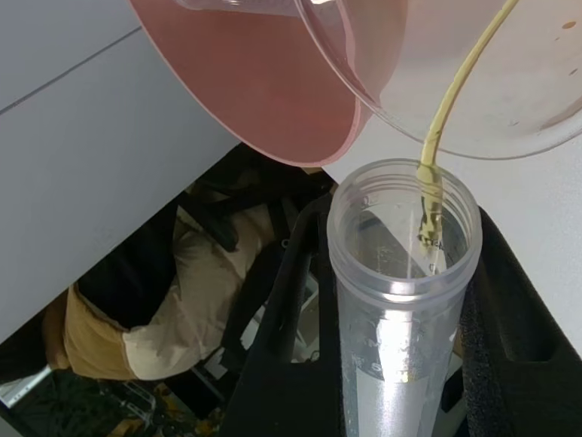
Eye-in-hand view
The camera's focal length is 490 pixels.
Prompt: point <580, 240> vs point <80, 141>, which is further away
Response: Of the pair point <580, 240> and point <80, 141>, the one farther out is point <80, 141>.

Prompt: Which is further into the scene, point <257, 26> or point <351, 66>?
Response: Comparing how far point <257, 26> and point <351, 66> are from the camera, the farther is point <257, 26>.

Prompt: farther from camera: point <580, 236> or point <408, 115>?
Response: Out of point <580, 236> and point <408, 115>, the one further from the camera is point <408, 115>.

